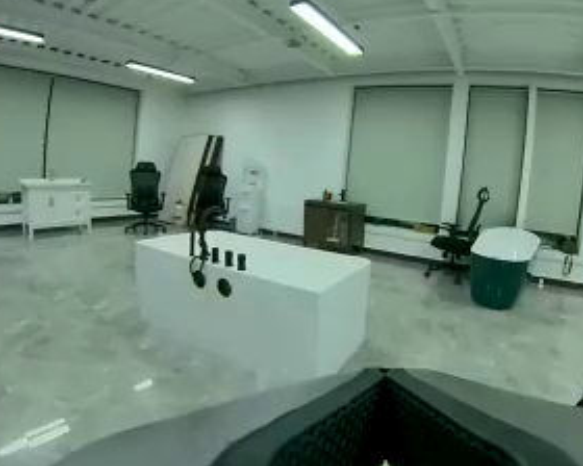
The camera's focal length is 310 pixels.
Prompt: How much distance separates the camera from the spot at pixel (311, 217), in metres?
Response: The spot at pixel (311, 217) sits about 4.555 m away.

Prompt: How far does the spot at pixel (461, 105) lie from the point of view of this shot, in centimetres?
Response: Approximately 363.4 cm.

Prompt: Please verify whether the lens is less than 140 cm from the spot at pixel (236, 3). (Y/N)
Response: N

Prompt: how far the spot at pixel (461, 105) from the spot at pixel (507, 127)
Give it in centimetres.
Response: That's roughly 70.8 cm.

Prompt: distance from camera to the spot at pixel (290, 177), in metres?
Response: 5.365 m or so.

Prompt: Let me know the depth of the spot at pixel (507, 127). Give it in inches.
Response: Somewhere near 130.9 in.

